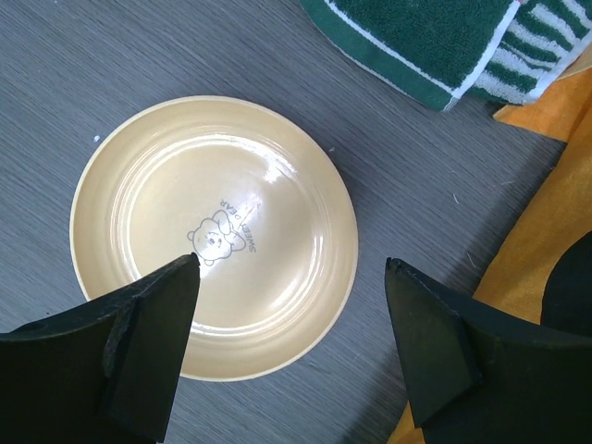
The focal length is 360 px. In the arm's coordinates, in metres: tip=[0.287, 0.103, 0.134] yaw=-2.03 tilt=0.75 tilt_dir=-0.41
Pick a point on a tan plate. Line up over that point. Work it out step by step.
Tan plate: at (216, 178)
Where the gripper would land: (300, 227)
Error right in the image: about -0.061 m
Error up in the image: about 0.036 m
Image right, in the arm's axes = (cos(yaw), sin(yaw)) = (cos(-2.03), sin(-2.03)) = (-0.443, -0.896)
Image up, in the arm's axes = (-sin(yaw), cos(yaw)) = (0.896, -0.443)
Move = error right * image right + error up * image up = -0.061 * (-0.443, -0.896) + 0.036 * (0.896, -0.443) = (0.059, 0.039) m
Goal = tip + move = (0.287, 0.103) + (0.059, 0.039) = (0.346, 0.142) m
Distance to move = sqrt(0.059^2 + 0.039^2) = 0.071 m
Lined up before the move (within 0.02 m)? 0.071 >= 0.02, so no
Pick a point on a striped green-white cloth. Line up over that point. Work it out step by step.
Striped green-white cloth: at (498, 50)
Where the gripper would land: (300, 227)
Error right in the image: about 0.120 m
Error up in the image: about 0.115 m
Image right, in the arm's axes = (cos(yaw), sin(yaw)) = (cos(-2.03), sin(-2.03)) = (-0.443, -0.896)
Image up, in the arm's axes = (-sin(yaw), cos(yaw)) = (0.896, -0.443)
Move = error right * image right + error up * image up = 0.120 * (-0.443, -0.896) + 0.115 * (0.896, -0.443) = (0.050, -0.158) m
Goal = tip + move = (0.287, 0.103) + (0.050, -0.158) = (0.337, -0.055) m
Distance to move = sqrt(0.050^2 + (-0.158)^2) = 0.166 m
Lined up before the move (within 0.02 m)? 0.166 >= 0.02, so no
